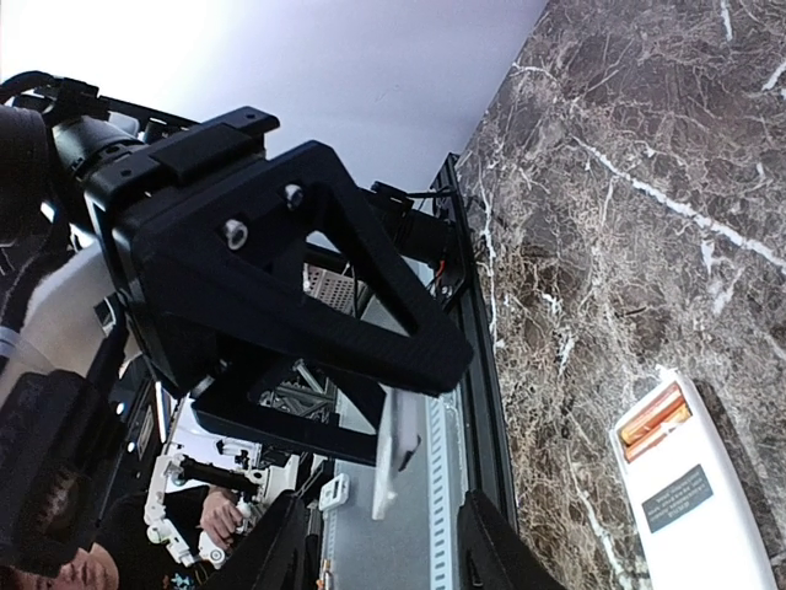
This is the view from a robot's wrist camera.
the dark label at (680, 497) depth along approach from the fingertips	2.5 cm
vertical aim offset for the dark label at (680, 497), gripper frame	Down by 5.2 cm
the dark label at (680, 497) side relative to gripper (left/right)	Right
